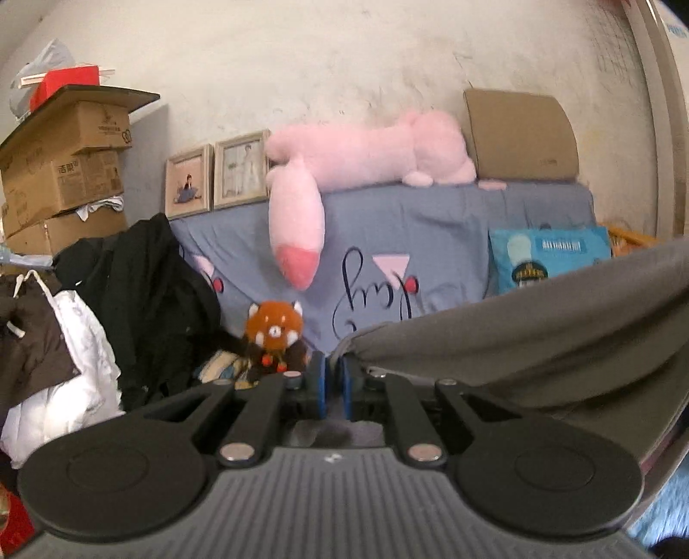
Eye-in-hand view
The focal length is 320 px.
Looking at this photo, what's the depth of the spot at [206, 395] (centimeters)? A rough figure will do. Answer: The depth is 8 centimeters.
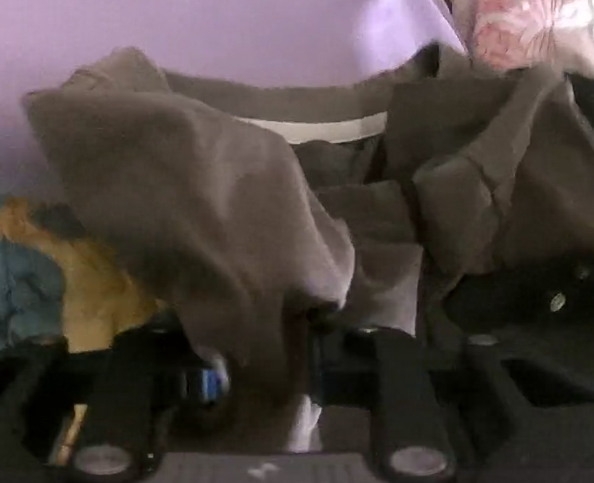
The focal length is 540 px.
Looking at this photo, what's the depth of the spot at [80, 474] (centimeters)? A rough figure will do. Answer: The depth is 6 centimeters.
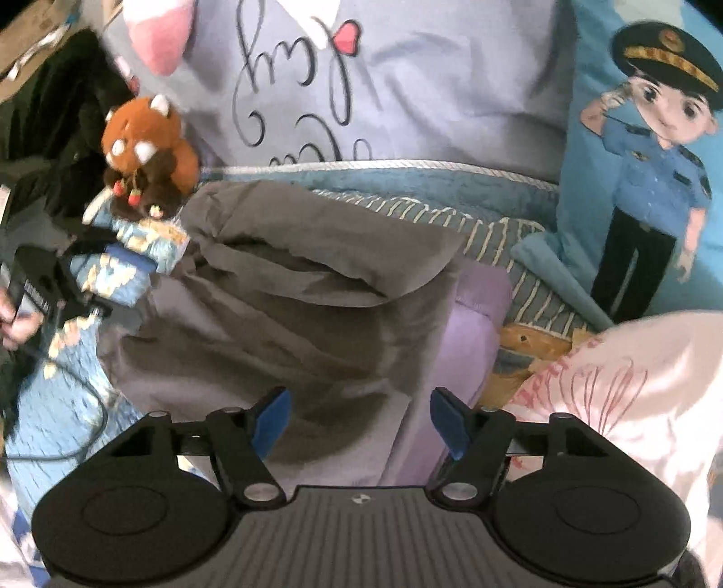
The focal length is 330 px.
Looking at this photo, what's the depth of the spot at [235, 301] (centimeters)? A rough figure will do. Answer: The depth is 23 centimeters.
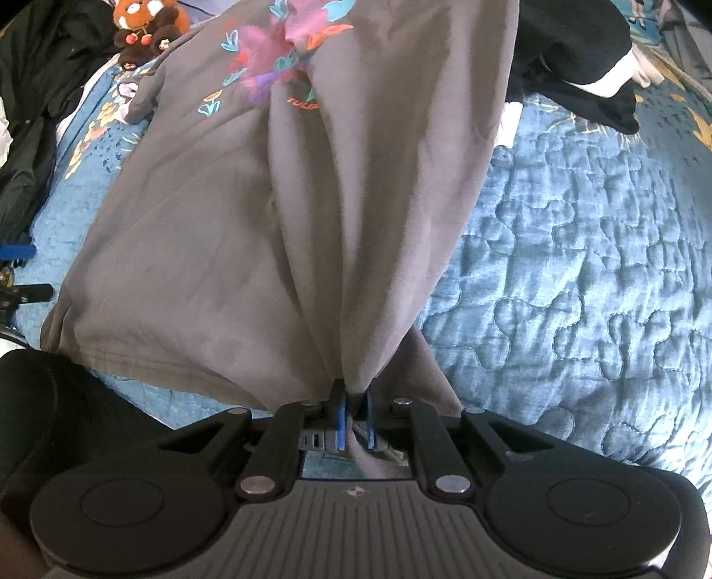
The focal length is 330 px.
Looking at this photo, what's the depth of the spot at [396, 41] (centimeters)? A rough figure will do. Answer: The depth is 16 centimeters.
